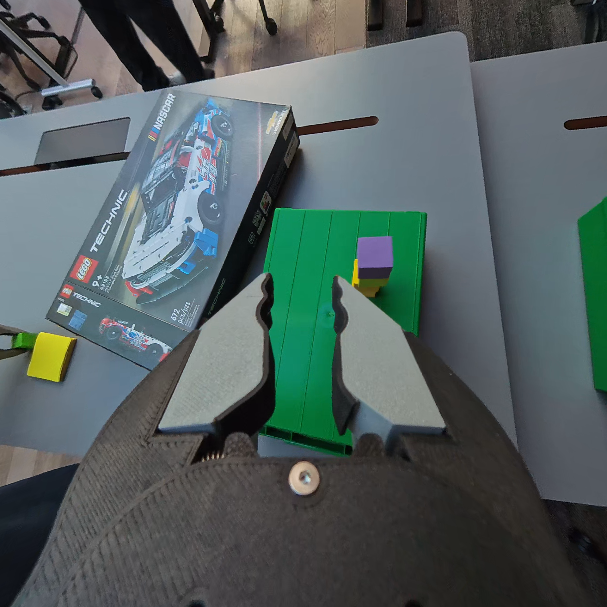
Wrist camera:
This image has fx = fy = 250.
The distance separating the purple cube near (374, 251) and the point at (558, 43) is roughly 75.2 in.
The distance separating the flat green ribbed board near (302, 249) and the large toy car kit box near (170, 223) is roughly 9.2 in.
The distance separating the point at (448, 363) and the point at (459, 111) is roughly 16.3 in.
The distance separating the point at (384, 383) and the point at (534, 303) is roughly 18.4 in.
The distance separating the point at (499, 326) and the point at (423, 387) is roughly 14.1 in.
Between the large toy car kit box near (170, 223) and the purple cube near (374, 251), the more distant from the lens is the large toy car kit box.
